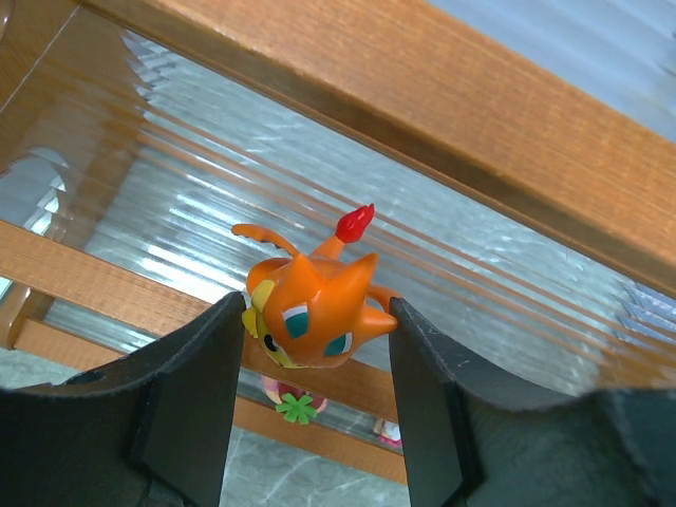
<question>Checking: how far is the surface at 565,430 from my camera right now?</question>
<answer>It's roughly 4.2 centimeters from the lens.</answer>
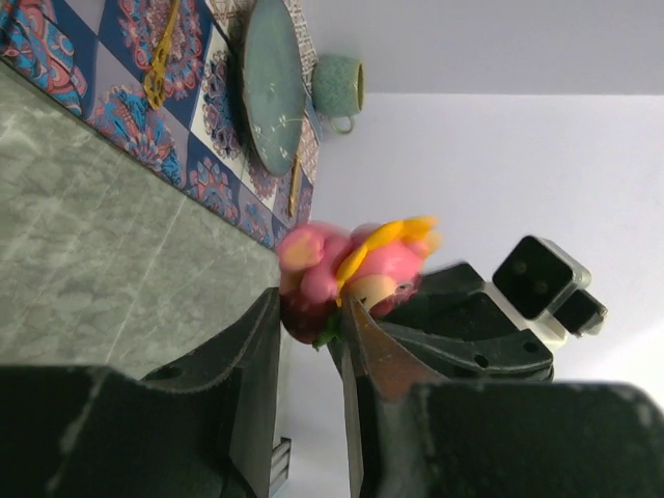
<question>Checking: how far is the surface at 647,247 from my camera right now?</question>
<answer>It's roughly 69.8 centimeters from the lens.</answer>
